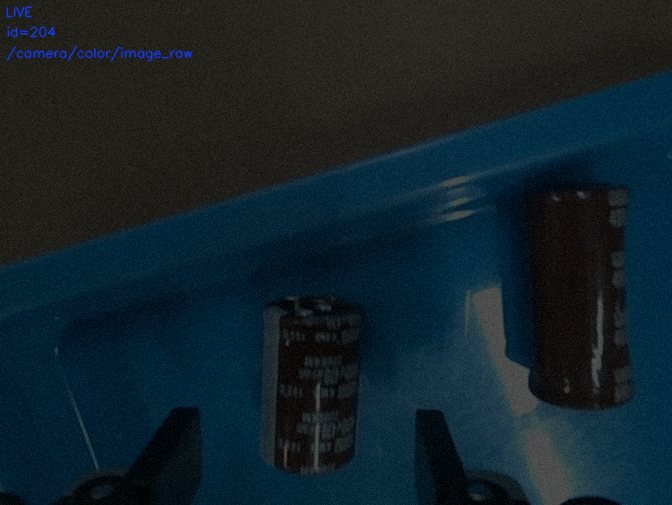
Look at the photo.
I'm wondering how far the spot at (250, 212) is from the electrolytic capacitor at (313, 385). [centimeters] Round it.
5 cm
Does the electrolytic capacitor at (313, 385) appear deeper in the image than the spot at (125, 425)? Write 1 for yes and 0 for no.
0
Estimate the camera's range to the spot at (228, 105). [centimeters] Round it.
18 cm
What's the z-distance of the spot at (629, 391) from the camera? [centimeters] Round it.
16 cm
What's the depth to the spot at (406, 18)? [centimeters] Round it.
17 cm
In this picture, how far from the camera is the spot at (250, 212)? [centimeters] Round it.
15 cm
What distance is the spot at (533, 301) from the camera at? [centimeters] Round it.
16 cm
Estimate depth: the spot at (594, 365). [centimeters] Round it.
16 cm
